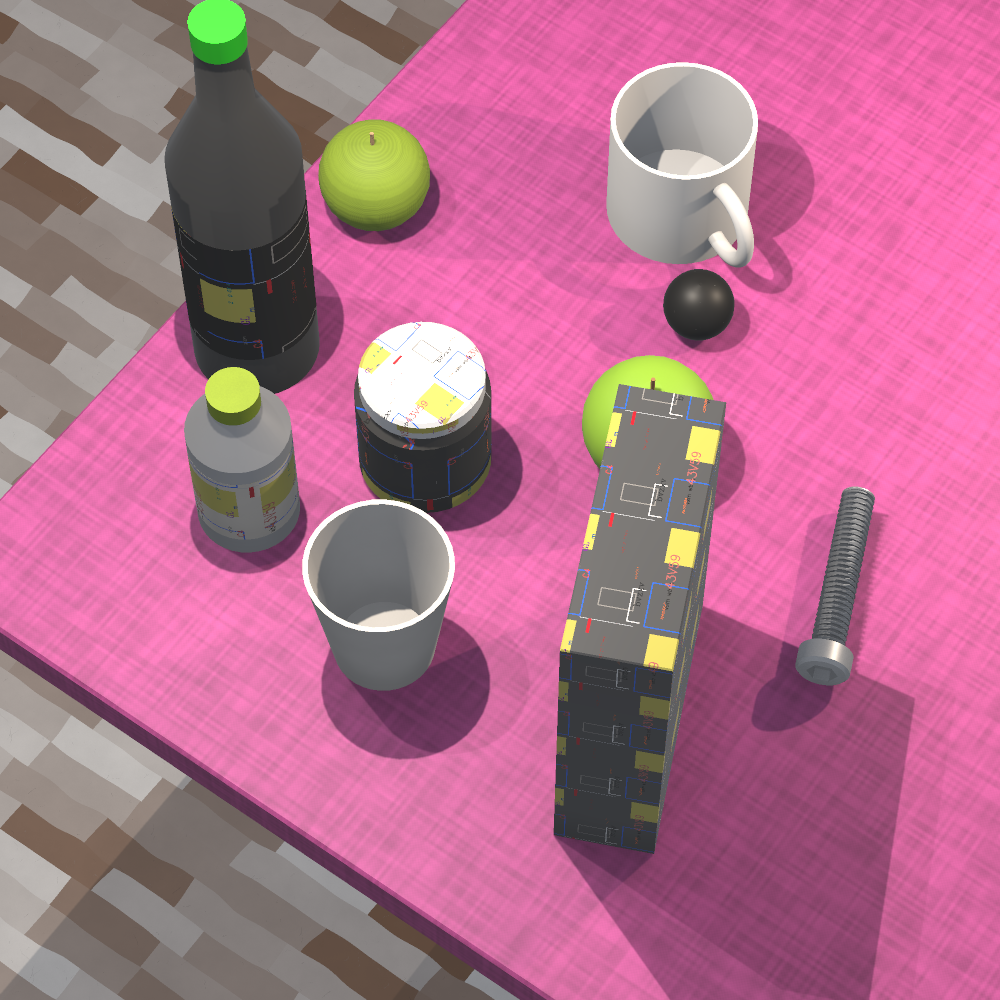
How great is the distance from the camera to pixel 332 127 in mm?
2903

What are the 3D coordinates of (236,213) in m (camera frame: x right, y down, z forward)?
(-0.144, -0.156, 1.658)

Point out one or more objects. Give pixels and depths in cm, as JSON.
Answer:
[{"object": "bottle", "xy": [242, 463], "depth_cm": 168.3}, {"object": "bolt", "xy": [838, 593], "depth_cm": 172.0}]

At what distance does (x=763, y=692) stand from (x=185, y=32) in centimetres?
144.4

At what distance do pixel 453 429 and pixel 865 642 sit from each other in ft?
0.87

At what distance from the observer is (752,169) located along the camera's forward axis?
72.40 inches

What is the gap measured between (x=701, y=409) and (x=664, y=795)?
0.23 m

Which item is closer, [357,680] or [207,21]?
[207,21]

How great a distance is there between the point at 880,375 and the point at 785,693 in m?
0.22

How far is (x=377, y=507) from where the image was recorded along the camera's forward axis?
5.487ft

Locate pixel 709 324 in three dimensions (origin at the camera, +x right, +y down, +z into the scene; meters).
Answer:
(0.125, -0.104, 1.808)

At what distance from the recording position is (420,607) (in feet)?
5.67

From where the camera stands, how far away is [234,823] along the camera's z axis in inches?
99.58

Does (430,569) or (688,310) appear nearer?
(430,569)

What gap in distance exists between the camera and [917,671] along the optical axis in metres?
1.72

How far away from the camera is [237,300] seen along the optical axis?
173.0 cm

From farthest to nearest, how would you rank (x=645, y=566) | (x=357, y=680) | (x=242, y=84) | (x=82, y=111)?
(x=82, y=111)
(x=357, y=680)
(x=242, y=84)
(x=645, y=566)

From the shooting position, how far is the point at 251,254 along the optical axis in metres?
1.69
